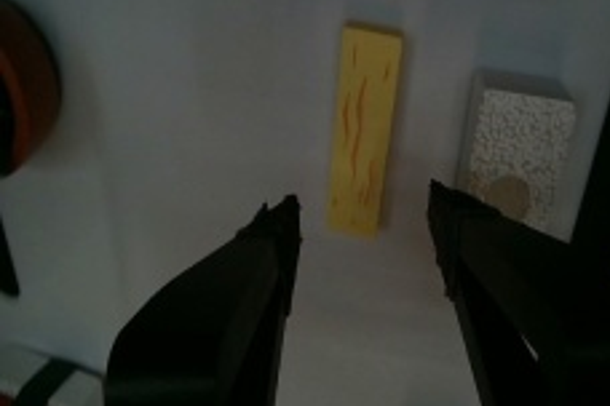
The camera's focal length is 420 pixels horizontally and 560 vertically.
(1) With x set to the egg at pixel column 367, row 129's center column, would img[:, :x] contain the rice at pixel column 517, row 134's center?
Solution: no
(2) Which word wrongly describes where the egg at pixel column 367, row 129 is relative to the rice at pixel column 517, row 134, left or right?
Solution: right
